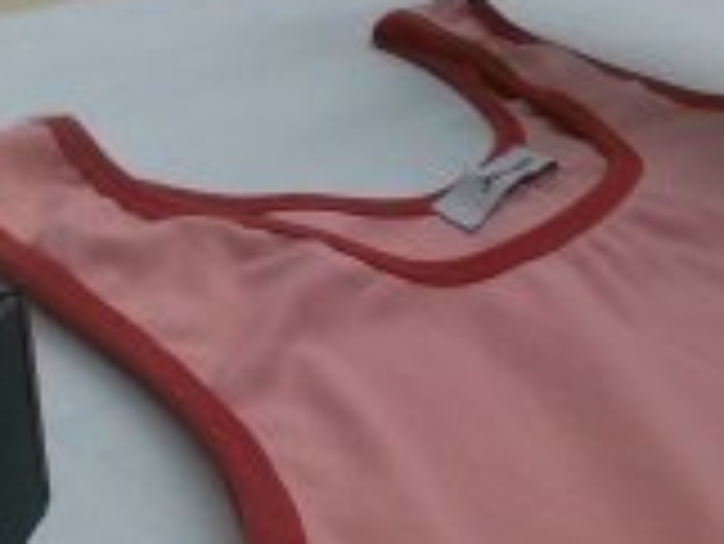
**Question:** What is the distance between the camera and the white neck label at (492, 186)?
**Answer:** About 300 mm

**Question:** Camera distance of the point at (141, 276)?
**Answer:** About 231 mm

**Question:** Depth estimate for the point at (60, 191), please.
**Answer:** About 256 mm

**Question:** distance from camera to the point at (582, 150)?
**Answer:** About 334 mm

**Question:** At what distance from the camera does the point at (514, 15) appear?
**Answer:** About 472 mm

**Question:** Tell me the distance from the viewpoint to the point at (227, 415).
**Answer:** About 184 mm

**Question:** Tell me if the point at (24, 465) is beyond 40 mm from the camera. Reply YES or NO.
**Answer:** YES

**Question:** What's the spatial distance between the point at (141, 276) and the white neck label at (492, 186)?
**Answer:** About 118 mm

